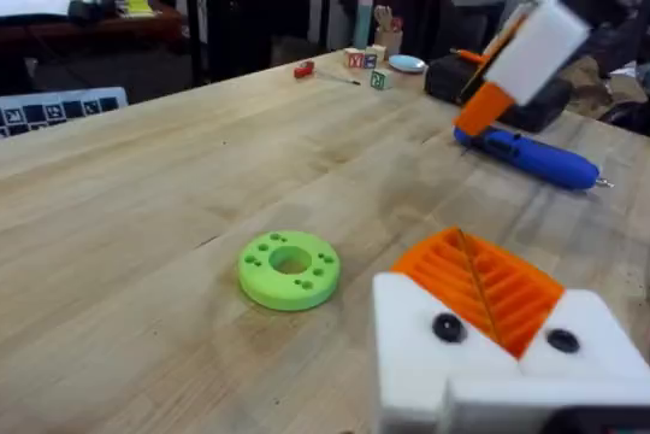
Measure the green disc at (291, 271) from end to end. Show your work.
Real size: about 8.6 cm
Endpoints: (238, 271), (340, 271)
Apparent size = 340 - 238 = 102 px
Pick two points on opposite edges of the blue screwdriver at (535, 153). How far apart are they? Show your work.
Real size: about 4.2 cm
Endpoints: (529, 173), (539, 143)
Apparent size = sqrt((539 - 529)^2 + (173 - 143)^2) = 32 px
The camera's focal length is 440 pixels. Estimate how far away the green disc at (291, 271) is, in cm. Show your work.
Distance from the camera = focal length * real size / apparent size = 440 * 8.6 / 102 = 37.1 cm
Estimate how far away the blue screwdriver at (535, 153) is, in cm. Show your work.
Distance from the camera = focal length * real size / apparent size = 440 * 4.2 / 32 = 57.8 cm
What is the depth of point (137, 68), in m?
2.90
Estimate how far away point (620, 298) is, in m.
0.43
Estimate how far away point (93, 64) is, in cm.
285.2
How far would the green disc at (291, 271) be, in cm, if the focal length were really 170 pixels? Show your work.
Distance from the camera = focal length * real size / apparent size = 170 * 8.6 / 102 = 14.3 cm
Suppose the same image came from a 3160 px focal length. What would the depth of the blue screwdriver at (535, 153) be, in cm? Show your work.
Distance from the camera = focal length * real size / apparent size = 3160 * 4.2 / 32 = 414.8 cm
